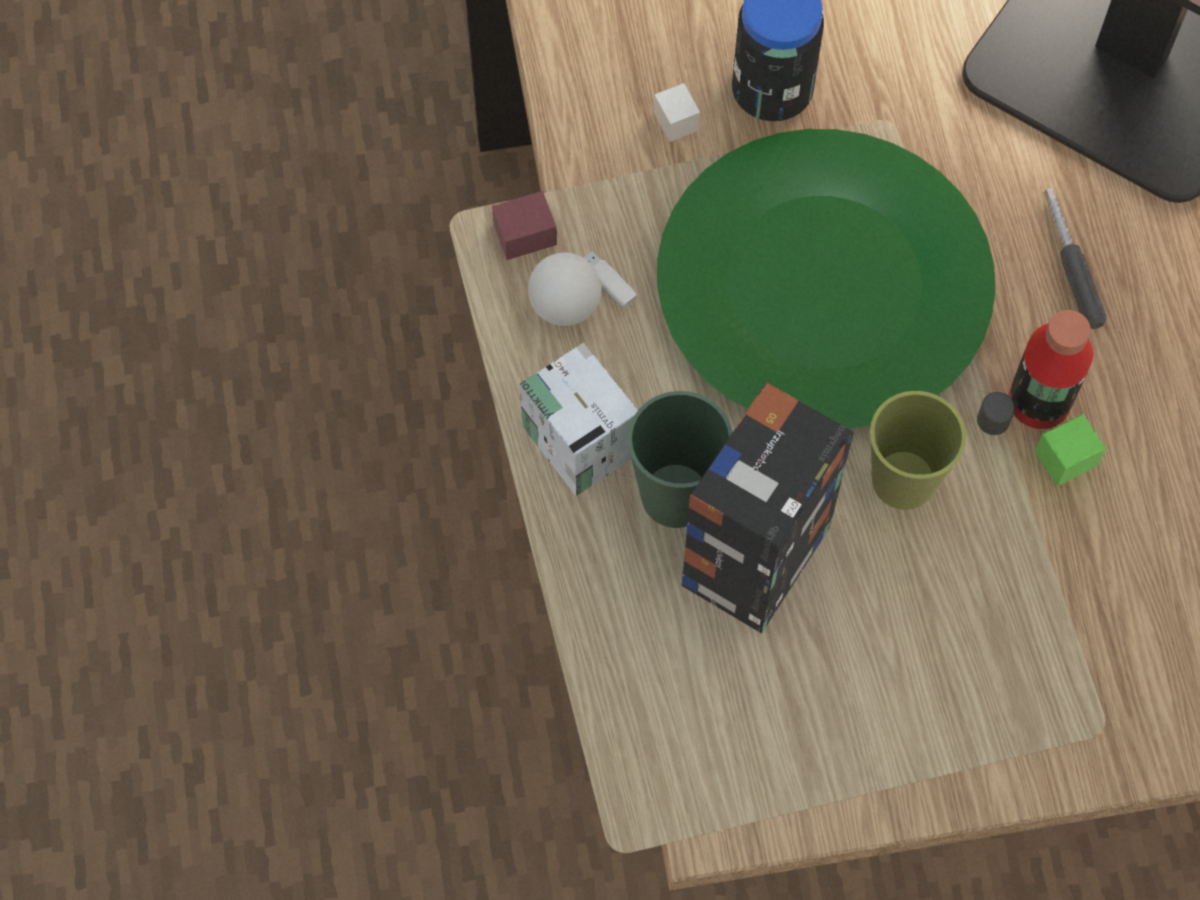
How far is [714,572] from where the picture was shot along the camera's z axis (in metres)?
1.660

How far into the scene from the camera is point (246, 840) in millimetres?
2481

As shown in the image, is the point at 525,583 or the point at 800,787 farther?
the point at 525,583

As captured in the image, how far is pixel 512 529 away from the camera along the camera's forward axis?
8.605 feet

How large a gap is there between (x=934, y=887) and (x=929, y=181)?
3.011 feet

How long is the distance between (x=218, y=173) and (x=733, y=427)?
121.4 centimetres

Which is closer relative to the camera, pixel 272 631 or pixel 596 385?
pixel 596 385

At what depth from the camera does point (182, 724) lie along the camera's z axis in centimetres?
253.2

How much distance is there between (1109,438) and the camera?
177.5 cm

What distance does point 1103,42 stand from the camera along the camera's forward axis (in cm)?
189.3

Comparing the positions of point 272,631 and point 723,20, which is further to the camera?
point 272,631

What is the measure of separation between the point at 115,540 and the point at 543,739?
537 millimetres

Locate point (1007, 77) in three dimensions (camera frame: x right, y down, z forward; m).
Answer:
(0.332, -0.303, 1.892)

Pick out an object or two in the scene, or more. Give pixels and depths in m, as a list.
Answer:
- ball (564, 289): 1.765 m
- cylinder (995, 413): 1.753 m

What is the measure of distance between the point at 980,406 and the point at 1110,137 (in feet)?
0.860

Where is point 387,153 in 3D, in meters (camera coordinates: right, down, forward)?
(-0.258, -0.360, 2.817)

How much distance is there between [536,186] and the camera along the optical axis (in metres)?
2.799

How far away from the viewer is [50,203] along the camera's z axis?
2.789 meters
